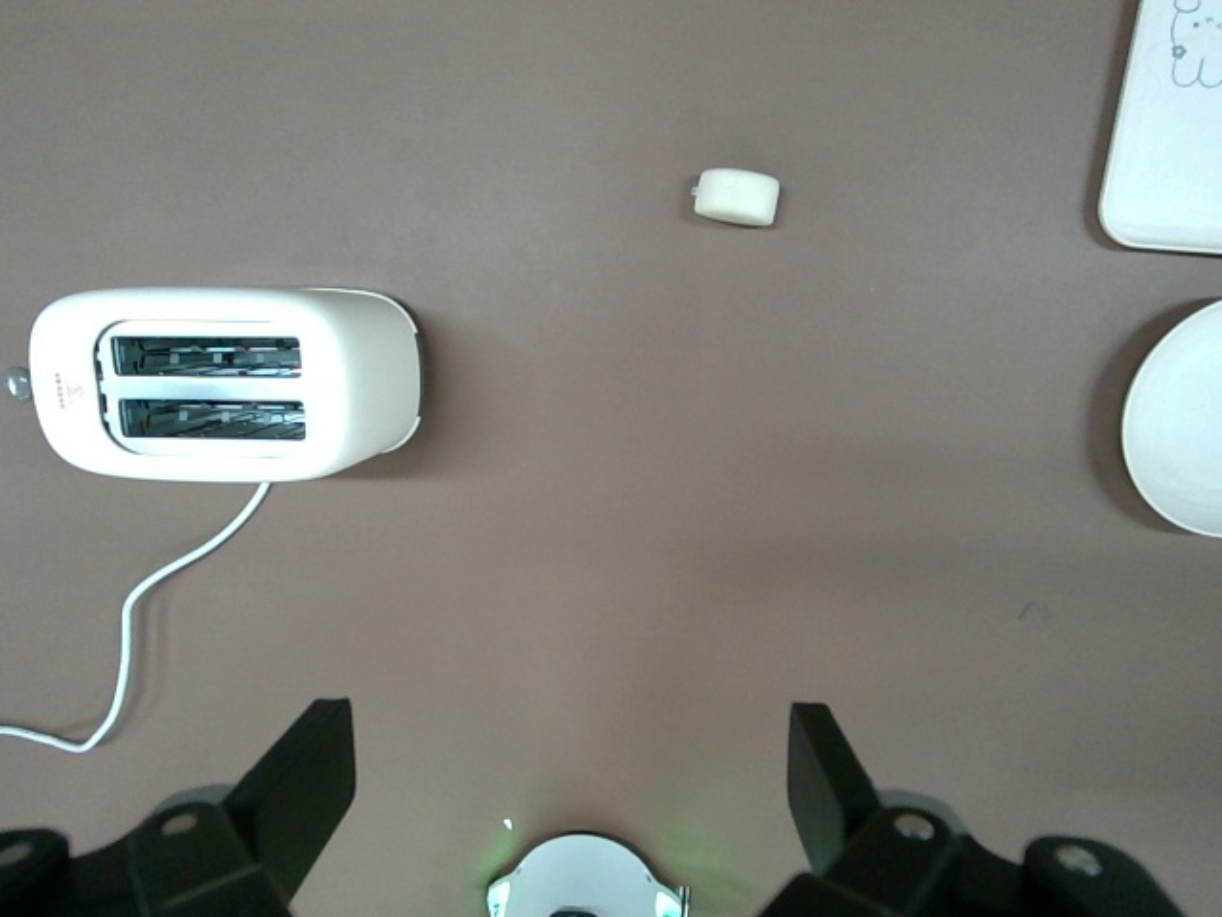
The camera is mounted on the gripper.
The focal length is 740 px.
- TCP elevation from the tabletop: 48.4 centimetres
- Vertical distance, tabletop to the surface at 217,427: 13.4 centimetres
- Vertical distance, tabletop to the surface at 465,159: 0.0 centimetres
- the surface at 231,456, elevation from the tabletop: 15.4 centimetres
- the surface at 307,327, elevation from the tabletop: 15.8 centimetres
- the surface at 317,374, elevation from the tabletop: 15.6 centimetres
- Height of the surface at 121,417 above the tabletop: 15.4 centimetres
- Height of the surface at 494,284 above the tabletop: 0.0 centimetres
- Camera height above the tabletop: 63.3 centimetres
